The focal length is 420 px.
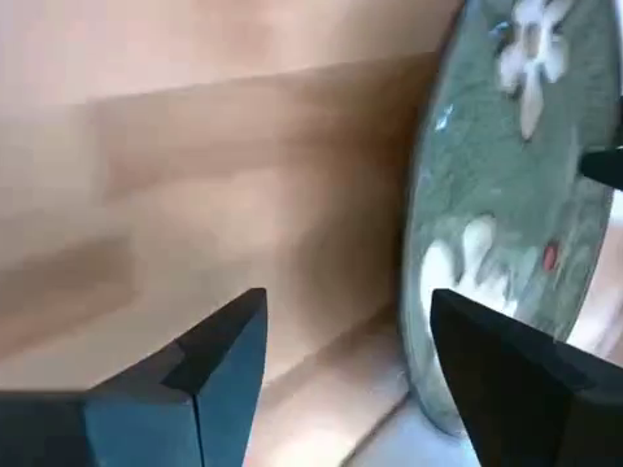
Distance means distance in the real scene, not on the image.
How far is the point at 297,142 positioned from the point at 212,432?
3.10 inches

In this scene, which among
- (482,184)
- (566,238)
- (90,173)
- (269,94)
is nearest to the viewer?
(90,173)

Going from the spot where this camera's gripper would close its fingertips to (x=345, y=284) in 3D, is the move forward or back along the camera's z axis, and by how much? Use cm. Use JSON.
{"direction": "forward", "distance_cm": 3.2}

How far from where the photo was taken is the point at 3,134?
75mm

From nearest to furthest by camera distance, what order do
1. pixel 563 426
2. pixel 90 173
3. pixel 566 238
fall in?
pixel 563 426, pixel 90 173, pixel 566 238

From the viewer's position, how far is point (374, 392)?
0.163 metres

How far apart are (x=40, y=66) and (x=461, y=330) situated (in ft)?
0.318

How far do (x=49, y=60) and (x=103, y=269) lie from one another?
0.041m

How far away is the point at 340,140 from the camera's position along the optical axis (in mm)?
129

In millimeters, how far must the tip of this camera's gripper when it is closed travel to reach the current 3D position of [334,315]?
33

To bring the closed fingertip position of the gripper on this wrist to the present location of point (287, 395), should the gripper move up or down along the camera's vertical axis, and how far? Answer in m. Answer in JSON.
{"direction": "down", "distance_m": 0.031}

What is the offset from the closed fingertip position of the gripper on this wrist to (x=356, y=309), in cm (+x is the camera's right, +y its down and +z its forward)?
(0.4, 0.6, 3.8)

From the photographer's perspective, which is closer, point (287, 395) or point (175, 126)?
point (175, 126)

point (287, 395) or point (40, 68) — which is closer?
point (40, 68)

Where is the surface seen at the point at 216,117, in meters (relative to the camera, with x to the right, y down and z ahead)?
(-0.023, -0.028, 0.101)

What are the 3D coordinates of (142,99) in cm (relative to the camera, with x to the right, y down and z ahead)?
(-3.6, -2.8, 8.9)

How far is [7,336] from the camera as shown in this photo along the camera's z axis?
0.262ft

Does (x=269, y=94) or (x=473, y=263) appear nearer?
(x=269, y=94)

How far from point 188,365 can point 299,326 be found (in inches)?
2.65

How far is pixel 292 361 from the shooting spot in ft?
0.430

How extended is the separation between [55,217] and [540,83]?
19.6 cm

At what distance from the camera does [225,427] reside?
2.83 inches

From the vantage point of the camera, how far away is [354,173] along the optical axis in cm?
13.6

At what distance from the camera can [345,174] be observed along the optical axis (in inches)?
5.24

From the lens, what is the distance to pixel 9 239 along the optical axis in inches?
3.06

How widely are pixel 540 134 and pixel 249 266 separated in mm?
159

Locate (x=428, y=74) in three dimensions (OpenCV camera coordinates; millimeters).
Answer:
(43, -58, 154)
